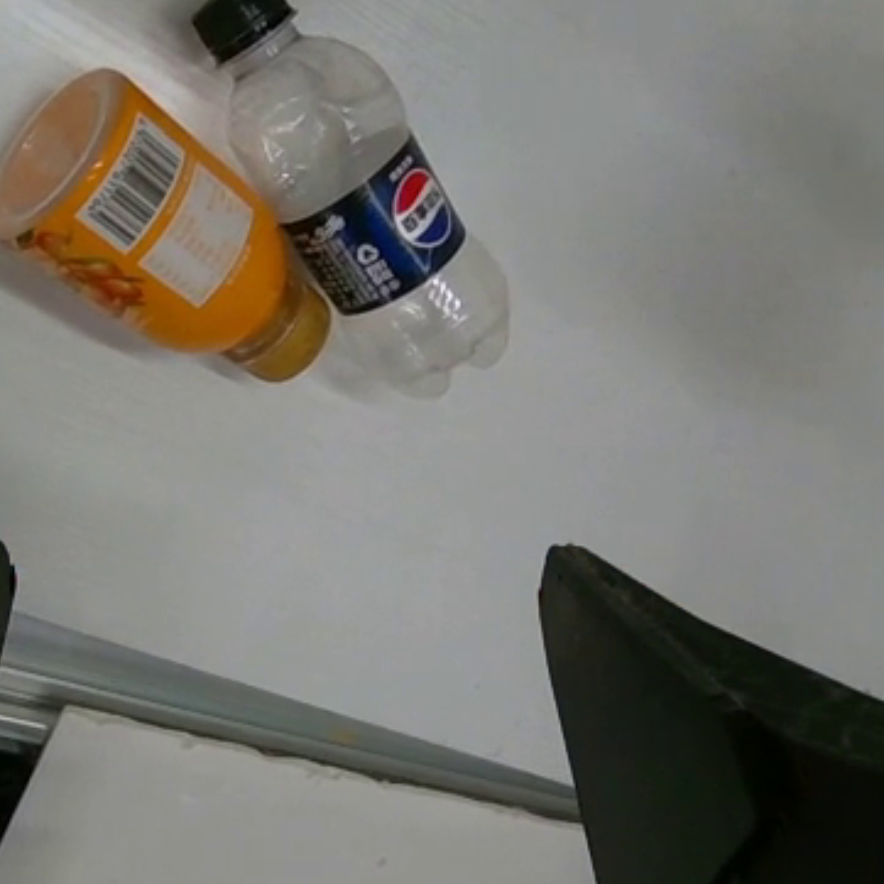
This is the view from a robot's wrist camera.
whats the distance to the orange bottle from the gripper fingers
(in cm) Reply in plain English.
I estimate 16.0 centimeters.

